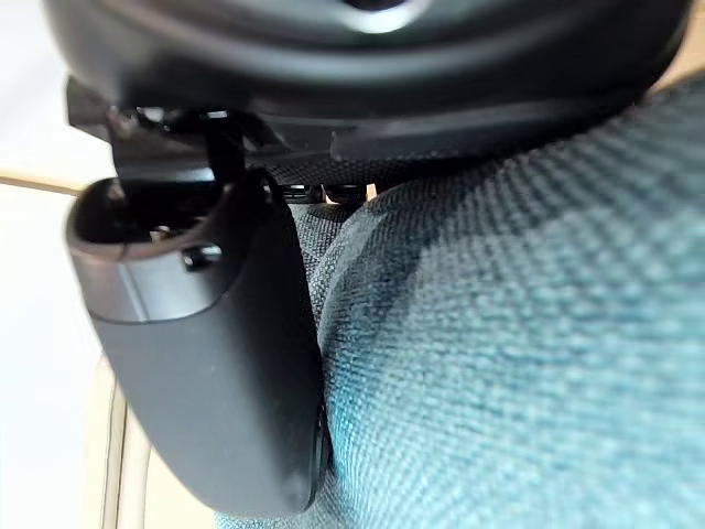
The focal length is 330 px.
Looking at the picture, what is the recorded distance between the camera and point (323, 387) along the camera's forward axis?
0.249 feet

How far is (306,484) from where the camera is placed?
0.249 feet

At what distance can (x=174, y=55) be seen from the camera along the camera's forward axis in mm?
46

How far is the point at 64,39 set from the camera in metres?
0.046

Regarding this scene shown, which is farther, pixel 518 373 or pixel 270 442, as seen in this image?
pixel 270 442

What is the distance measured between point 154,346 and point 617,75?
83 mm

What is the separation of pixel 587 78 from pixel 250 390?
0.242 feet

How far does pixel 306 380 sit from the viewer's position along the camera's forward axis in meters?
0.070

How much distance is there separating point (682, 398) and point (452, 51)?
0.050 m

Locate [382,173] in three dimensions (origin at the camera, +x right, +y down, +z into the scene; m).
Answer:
(0.005, -0.022, 0.076)

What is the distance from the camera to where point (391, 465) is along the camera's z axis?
59mm

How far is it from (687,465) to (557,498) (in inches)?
0.66

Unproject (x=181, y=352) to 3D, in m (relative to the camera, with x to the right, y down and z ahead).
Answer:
(-0.030, 0.014, 0.055)

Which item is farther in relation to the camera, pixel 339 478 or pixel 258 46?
pixel 339 478

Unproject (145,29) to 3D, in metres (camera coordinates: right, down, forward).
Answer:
(-0.028, -0.031, 0.043)

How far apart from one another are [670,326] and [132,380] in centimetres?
8.1

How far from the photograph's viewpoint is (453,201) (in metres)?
0.064

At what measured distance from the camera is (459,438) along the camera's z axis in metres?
0.049

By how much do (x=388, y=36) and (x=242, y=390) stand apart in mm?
61

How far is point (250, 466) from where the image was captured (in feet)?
0.222

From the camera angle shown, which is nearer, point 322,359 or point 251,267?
point 251,267
